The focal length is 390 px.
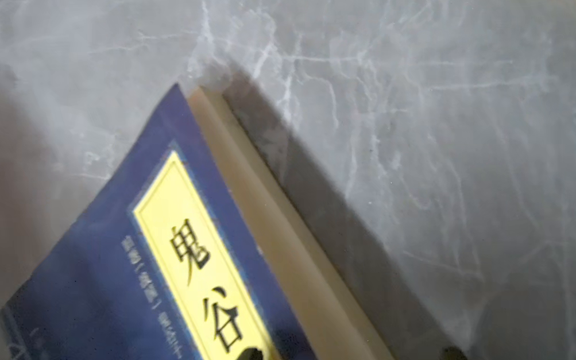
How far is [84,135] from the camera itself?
0.174 m

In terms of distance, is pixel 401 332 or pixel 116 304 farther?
pixel 116 304

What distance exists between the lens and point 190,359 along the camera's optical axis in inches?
5.14

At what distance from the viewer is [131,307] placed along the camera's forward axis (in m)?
0.146

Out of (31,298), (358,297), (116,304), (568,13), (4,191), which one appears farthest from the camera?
(4,191)

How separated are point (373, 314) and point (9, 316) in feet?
0.492

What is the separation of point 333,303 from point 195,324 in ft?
0.151

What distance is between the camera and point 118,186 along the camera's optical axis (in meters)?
0.148

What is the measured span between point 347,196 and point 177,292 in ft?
0.201

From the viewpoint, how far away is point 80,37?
0.177m

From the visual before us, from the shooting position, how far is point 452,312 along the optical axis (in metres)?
0.105

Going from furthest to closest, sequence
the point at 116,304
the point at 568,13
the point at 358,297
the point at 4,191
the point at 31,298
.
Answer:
the point at 4,191, the point at 31,298, the point at 116,304, the point at 358,297, the point at 568,13

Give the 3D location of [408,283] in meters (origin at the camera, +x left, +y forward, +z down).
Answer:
(-0.036, 0.111, 0.028)

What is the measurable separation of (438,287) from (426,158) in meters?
0.034

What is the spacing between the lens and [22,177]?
0.192 metres

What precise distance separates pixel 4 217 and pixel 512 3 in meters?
0.219

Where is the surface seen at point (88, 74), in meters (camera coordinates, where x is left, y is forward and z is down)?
(0.081, 0.175, -0.042)

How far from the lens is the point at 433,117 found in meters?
0.107

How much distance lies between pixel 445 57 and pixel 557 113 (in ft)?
0.111

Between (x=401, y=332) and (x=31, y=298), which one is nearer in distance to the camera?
(x=401, y=332)

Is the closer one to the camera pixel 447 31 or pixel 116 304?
pixel 447 31

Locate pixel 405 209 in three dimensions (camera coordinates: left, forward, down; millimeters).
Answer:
(-35, 111, 8)

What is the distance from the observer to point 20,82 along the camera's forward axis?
19.5 cm
